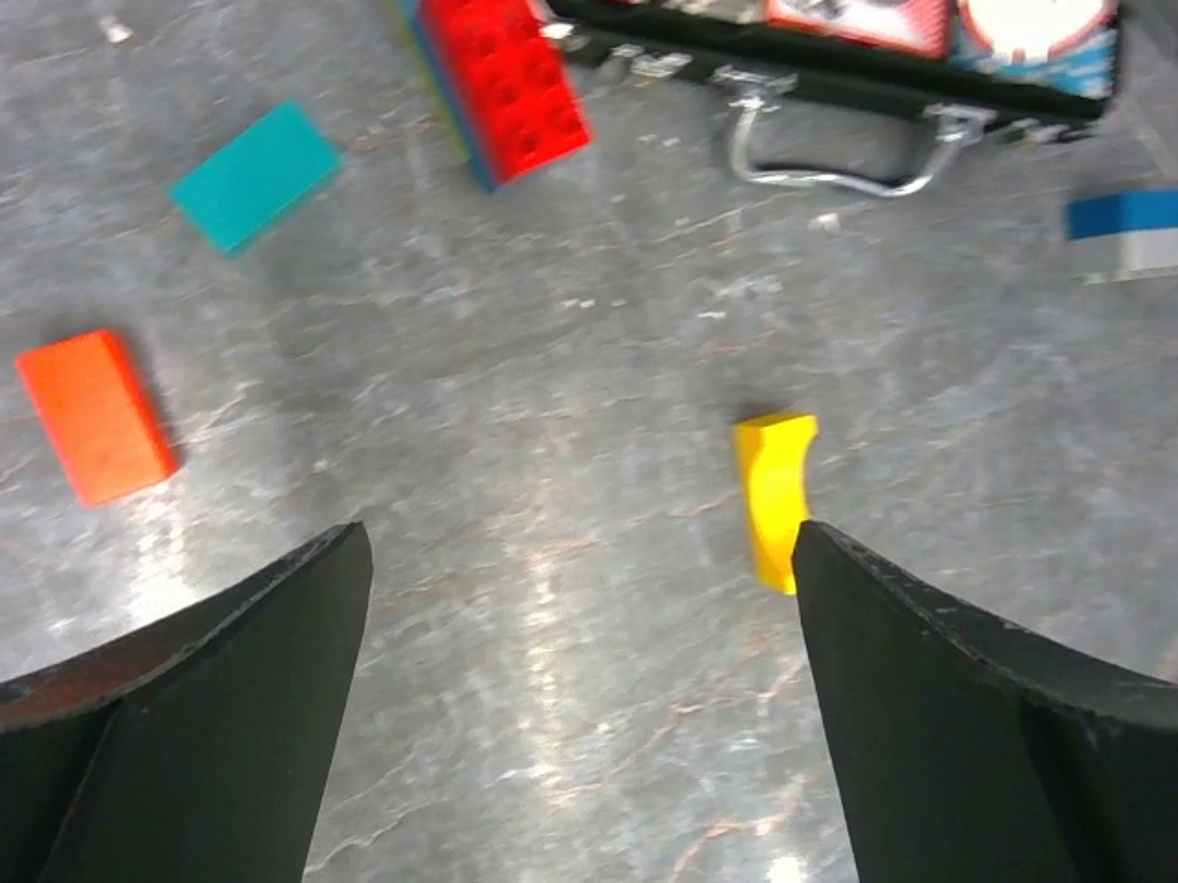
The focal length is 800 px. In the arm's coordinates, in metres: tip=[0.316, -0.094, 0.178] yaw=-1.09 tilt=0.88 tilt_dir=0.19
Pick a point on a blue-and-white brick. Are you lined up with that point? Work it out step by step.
Blue-and-white brick: pixel (1140, 230)
Spot straight below the gripper: (439, 472)
Gap right in the image ≈ 0.342 m
Gap up in the image ≈ 0.111 m
Image right, in the arm's axes = (cos(yaw), sin(yaw)) = (cos(-1.09), sin(-1.09)) = (0.462, -0.887)
Image up, in the arm's axes = (-sin(yaw), cos(yaw)) = (0.887, 0.462)
Move = gap right · image right + gap up · image up = 0.342 · (0.462, -0.887) + 0.111 · (0.887, 0.462) = (0.256, -0.252) m
Target = tip + move = (0.316, -0.094) + (0.256, -0.252) = (0.572, -0.346) m
Distance to move = √(0.256² + (-0.252)²) = 0.359 m
Lined up (within 0.02 m)? 0.359 ≥ 0.02, so no
